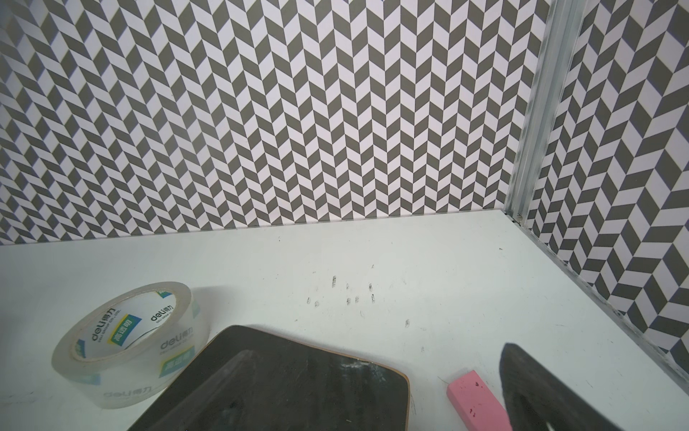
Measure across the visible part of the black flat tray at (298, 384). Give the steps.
Physical span ~ 20.4 cm
Edges: (177, 378), (407, 378)
Apparent span = 407 - 177 = 230 px
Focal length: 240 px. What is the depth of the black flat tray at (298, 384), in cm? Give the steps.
Depth = focal length * physical span / apparent span = 240 * 20.4 / 230 = 21.3 cm
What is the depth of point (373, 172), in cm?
44.9
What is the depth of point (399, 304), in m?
0.288
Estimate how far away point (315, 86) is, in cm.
38.6
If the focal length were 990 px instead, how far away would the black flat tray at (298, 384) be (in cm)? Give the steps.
Depth = focal length * physical span / apparent span = 990 * 20.4 / 230 = 87.8 cm
